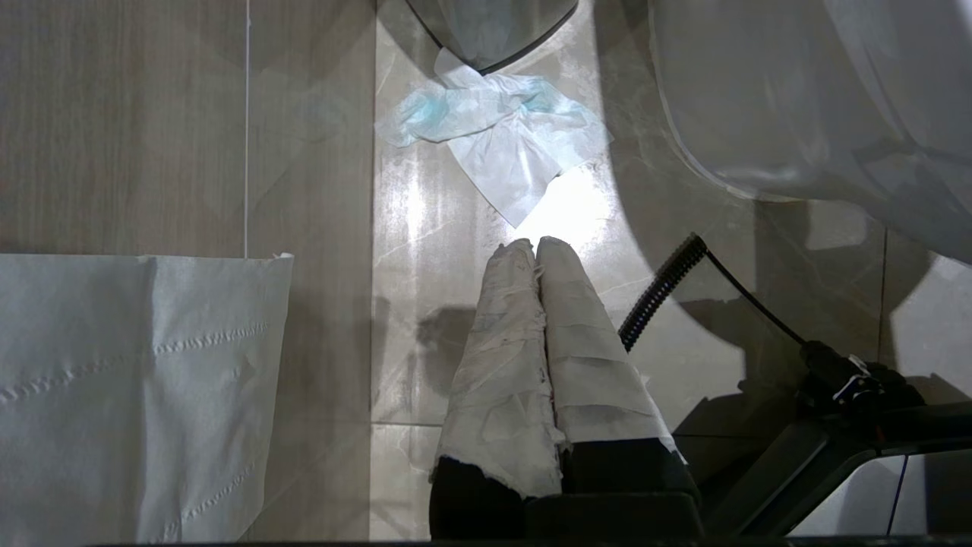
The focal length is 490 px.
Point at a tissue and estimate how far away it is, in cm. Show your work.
Position in the image: (525, 134)
Edge pixels: (466, 172), (531, 76)
Size in pixels = sqrt((531 - 466)**2 + (172 - 76)**2) = 116 px
Real size ~ 13.9 cm
Depth = focal length * real size / size in pixels = 490 * 13.9 / 116 = 58.7 cm
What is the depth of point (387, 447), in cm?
61.7
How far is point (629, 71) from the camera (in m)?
0.59
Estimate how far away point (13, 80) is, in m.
0.18
